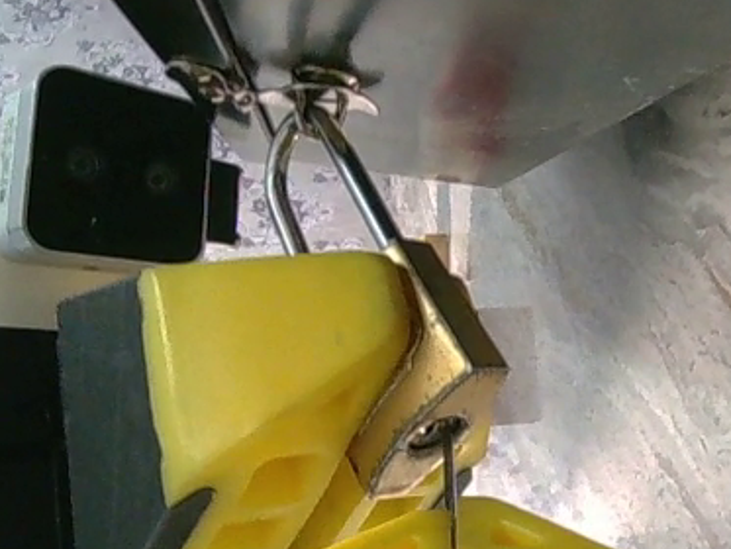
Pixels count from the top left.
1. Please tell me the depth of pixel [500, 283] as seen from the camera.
The depth is 35.0 centimeters.
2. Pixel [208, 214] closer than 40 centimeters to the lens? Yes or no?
Yes
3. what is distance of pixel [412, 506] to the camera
The depth is 13.2 centimeters.
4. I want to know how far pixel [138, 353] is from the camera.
Roughly 11.4 centimeters from the viewpoint.
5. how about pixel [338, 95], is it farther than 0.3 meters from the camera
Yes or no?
No
